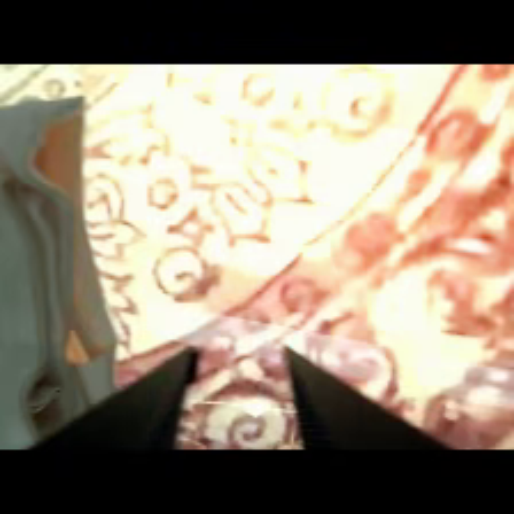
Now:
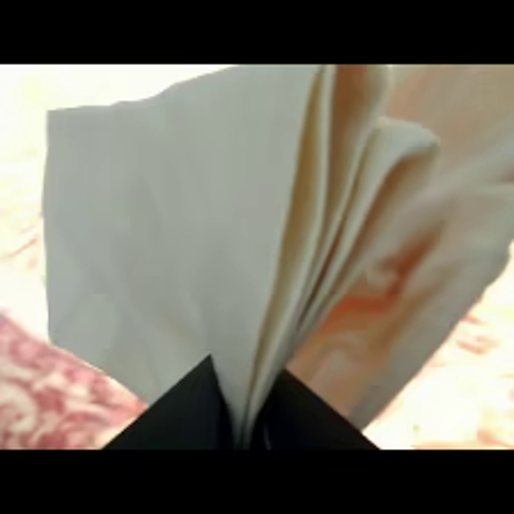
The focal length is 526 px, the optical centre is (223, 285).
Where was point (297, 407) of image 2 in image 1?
on the gripper
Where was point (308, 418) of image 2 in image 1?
on the gripper
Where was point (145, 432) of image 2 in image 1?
on the gripper
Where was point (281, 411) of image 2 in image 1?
on the gripper
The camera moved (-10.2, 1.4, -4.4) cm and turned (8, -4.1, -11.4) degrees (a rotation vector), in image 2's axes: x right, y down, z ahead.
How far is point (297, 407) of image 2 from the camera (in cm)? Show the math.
Match in image 1: it moves with the camera, so can't triangulate
Depth ≈ 12.1 cm
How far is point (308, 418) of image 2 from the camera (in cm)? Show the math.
Match in image 1: it moves with the camera, so can't triangulate
Depth ≈ 11.5 cm
